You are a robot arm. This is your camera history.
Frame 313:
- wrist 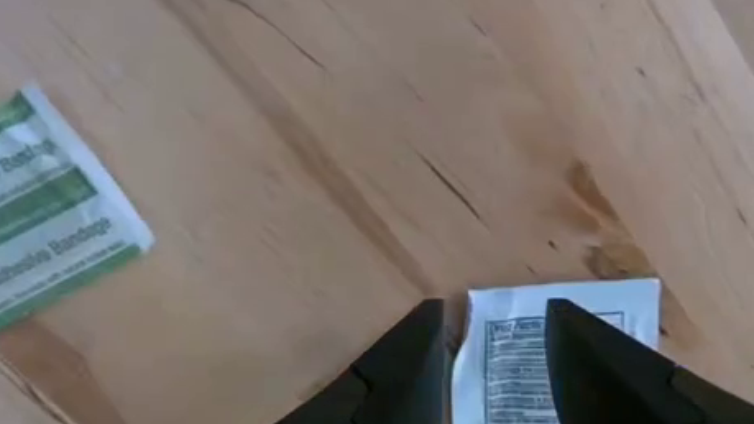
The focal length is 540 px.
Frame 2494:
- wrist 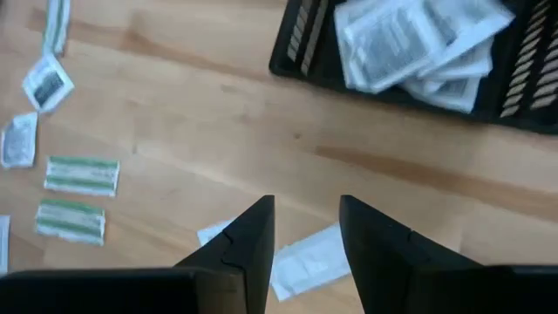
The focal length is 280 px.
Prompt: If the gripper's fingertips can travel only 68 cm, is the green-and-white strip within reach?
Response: Yes.

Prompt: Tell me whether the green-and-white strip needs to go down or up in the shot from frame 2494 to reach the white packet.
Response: Up.

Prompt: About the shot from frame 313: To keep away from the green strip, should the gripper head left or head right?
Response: Right.

